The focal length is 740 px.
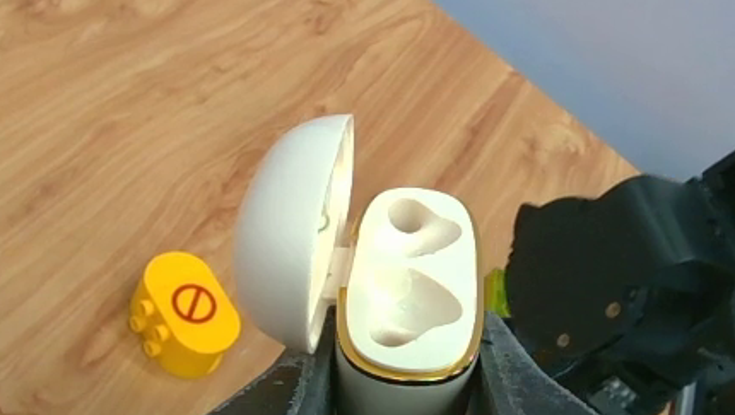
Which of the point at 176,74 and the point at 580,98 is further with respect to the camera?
the point at 580,98

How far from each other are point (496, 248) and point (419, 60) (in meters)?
0.213

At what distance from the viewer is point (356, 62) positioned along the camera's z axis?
65.5 cm

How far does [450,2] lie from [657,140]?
28.1cm

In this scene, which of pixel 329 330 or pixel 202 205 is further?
pixel 202 205

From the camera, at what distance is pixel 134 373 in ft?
1.287

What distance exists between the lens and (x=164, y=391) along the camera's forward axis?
15.49 inches

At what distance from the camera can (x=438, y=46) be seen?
0.741 metres

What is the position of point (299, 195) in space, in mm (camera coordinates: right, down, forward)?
(-10, -2, 110)

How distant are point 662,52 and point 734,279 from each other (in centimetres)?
58.7

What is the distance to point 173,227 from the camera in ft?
1.507

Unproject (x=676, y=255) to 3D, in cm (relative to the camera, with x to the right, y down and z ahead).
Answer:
(9.9, 1.5, 22.9)

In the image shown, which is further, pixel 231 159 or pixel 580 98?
pixel 580 98

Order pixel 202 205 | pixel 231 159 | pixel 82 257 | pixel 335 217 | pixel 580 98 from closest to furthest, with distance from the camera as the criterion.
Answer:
pixel 335 217
pixel 82 257
pixel 202 205
pixel 231 159
pixel 580 98

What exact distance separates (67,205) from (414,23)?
0.423m

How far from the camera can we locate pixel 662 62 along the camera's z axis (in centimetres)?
77.3

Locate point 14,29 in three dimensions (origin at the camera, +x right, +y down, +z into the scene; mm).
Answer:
(-227, -114, 494)

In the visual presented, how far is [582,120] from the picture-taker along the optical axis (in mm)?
844

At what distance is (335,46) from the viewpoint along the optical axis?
65.6 centimetres

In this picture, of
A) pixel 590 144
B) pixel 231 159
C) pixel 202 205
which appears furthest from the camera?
pixel 590 144

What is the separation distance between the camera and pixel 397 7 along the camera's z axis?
749 mm

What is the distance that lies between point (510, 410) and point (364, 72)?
0.580m

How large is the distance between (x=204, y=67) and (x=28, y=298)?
0.233m
